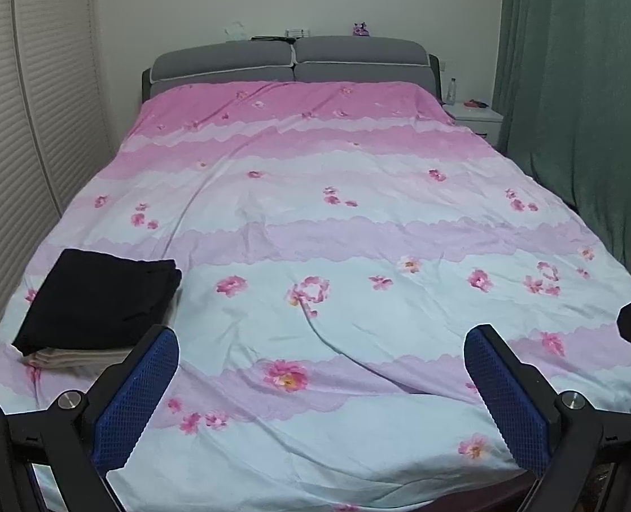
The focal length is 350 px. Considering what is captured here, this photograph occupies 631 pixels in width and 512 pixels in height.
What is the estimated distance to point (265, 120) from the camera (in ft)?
4.542

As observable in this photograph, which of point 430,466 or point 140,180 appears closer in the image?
point 430,466

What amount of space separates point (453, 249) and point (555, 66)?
1592mm

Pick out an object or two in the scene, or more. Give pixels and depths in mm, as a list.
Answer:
- grey headboard (292, 63): 1820 mm
- bed (325, 241): 809 mm
- folded beige garment (71, 359): 524 mm
- white nightstand (478, 119): 2073 mm

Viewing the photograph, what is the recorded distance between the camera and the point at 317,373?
56.6 cm

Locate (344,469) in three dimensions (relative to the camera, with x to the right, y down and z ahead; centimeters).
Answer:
(3.8, 29.9, 41.7)

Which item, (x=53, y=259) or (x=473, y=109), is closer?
(x=53, y=259)

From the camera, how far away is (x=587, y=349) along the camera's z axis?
54.4 centimetres

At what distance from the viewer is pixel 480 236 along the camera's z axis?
82.4 centimetres

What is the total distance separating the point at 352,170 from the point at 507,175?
537mm

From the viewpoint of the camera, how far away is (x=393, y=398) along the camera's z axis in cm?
51.9

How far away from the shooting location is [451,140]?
4.075ft

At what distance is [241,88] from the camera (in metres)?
1.543

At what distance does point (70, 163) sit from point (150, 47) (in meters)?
0.936

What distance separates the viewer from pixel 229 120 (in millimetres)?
1391

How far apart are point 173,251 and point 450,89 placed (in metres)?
2.263

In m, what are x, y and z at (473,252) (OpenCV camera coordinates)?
(0.387, -0.004, 0.794)
